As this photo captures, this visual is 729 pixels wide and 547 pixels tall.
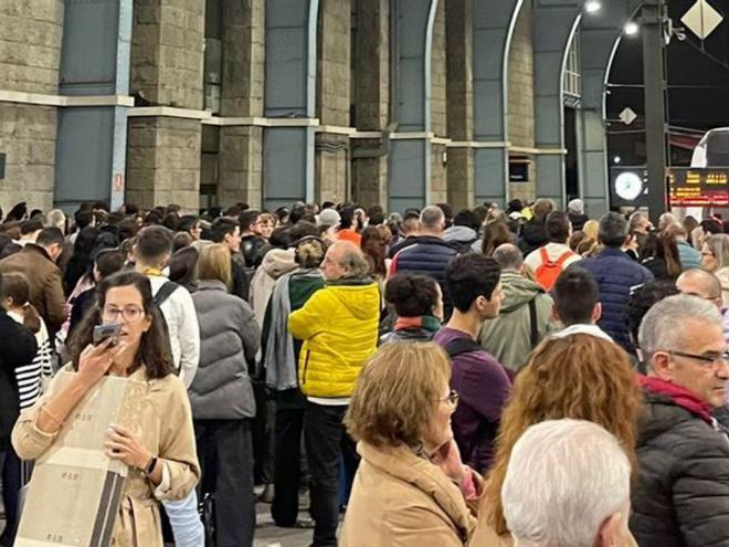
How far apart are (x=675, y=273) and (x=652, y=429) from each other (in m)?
4.26

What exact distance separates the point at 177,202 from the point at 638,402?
14.3 metres

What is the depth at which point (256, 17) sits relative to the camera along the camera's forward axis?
61.1 ft

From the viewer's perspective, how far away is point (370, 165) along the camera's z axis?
922 inches

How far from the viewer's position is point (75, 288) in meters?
6.82

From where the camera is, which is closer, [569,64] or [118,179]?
[118,179]

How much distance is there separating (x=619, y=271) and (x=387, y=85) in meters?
19.0

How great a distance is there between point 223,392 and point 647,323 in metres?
2.78

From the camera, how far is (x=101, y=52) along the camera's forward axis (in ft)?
44.6

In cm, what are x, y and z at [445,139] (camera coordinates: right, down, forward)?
(232, -382, 2635)

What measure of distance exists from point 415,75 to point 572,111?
1162cm

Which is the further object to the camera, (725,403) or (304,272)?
(304,272)

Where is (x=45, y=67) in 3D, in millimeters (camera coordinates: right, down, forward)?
(-4740, -3057, 13814)

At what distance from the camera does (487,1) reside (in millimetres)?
27095

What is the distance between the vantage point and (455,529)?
2.47 meters

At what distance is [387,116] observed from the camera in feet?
78.5

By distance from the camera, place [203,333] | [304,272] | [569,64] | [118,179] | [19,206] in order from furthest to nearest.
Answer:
[569,64] > [118,179] > [19,206] > [304,272] > [203,333]

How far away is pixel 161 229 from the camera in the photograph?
5.13 meters

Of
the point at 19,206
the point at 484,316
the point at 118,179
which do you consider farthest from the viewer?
the point at 118,179

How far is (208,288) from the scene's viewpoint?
5.20 meters

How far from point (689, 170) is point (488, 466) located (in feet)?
39.4

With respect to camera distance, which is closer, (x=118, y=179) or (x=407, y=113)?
(x=118, y=179)

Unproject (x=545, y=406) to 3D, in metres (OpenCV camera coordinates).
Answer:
(0.45, 0.33, 2.29)
